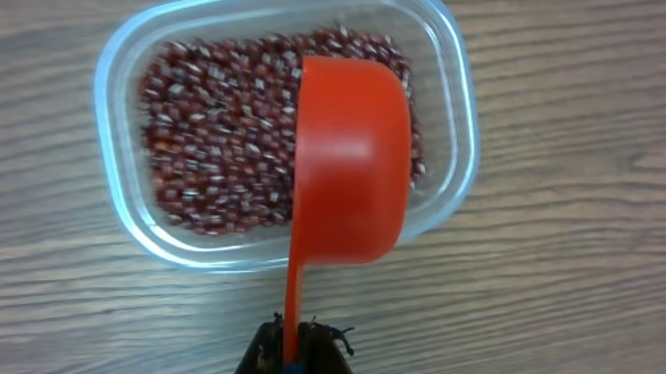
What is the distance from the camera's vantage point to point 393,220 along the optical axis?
0.108m

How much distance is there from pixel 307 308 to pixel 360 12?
165mm

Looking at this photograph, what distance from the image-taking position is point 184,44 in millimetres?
185

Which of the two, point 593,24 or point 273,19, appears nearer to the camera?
point 273,19

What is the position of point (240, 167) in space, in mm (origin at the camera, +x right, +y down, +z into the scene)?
(-44, -9, 202)

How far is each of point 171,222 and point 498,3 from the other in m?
0.230

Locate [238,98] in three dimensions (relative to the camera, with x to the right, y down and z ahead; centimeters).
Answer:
(-4.5, -4.2, 20.2)

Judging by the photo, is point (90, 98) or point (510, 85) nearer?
point (90, 98)

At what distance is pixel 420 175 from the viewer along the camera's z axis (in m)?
0.220

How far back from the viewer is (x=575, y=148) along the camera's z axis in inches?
10.93

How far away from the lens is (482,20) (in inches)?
10.52

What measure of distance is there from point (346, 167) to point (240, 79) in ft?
0.391

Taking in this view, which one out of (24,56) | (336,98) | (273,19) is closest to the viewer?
(336,98)

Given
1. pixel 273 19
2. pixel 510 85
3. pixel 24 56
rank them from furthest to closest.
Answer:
pixel 510 85 → pixel 24 56 → pixel 273 19

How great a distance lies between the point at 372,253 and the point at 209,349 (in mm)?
177

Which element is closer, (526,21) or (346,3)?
(346,3)

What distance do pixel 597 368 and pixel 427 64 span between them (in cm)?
22.8

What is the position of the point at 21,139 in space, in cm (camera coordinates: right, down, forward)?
(-17.4, -2.7, 22.8)

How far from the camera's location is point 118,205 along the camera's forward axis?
0.167 m

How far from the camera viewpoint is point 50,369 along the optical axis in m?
0.232

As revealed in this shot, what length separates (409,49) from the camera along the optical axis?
8.38 inches

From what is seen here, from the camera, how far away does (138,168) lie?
17.7cm

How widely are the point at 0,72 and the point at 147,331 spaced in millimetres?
167
